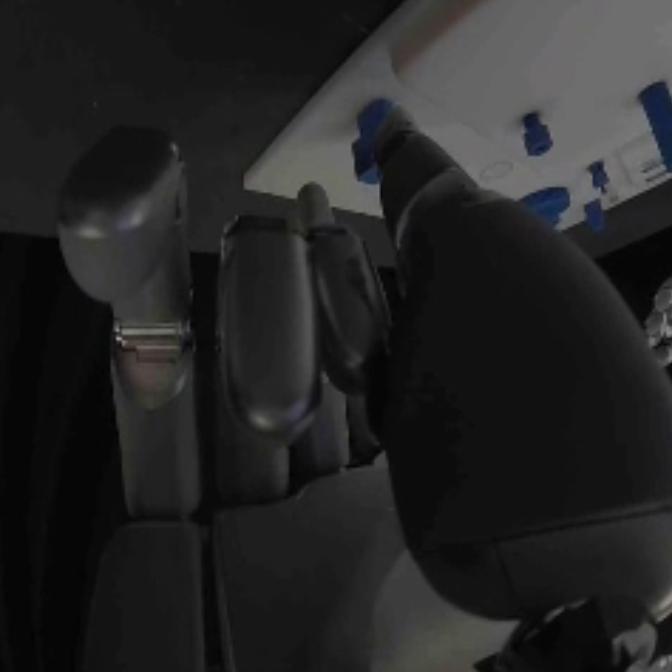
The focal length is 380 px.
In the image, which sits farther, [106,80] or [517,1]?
[106,80]

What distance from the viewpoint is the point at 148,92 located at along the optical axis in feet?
0.442

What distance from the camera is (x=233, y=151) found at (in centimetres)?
18.3

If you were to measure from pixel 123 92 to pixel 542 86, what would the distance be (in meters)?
0.180

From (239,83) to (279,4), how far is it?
3.9 centimetres

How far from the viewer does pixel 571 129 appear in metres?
0.168

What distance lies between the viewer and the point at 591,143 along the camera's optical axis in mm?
182

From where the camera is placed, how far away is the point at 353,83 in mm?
139

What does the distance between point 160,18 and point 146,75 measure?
2.6 centimetres

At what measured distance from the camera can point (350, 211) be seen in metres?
0.261

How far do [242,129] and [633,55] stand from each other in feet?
0.604

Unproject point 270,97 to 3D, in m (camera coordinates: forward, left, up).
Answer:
(0.150, 0.030, 0.080)

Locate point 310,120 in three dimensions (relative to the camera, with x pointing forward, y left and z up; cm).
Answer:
(15.9, 1.3, 7.6)

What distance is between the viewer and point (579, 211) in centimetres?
35.2

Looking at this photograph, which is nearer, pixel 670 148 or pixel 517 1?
pixel 517 1

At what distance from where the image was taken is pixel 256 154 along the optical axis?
18.7cm

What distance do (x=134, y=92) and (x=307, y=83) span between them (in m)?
0.073

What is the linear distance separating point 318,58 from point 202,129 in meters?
0.064

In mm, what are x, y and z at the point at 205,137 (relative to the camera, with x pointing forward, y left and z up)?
(168, 64, 72)

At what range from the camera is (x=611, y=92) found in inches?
5.43
